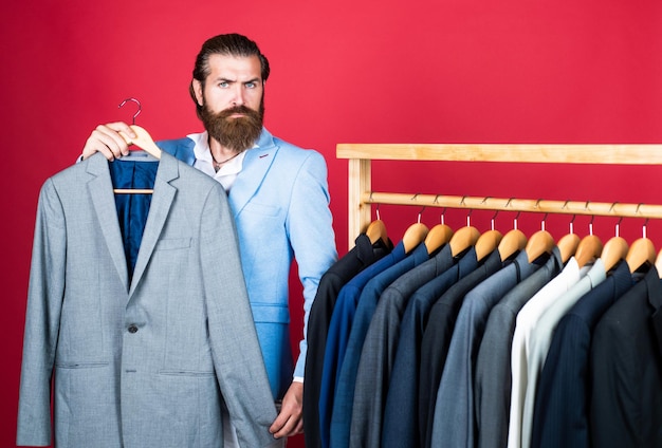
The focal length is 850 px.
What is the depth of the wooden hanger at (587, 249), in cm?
212.3
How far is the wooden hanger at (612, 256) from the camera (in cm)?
207.6
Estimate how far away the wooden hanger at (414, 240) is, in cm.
230.7
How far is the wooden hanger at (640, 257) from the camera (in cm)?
203.3
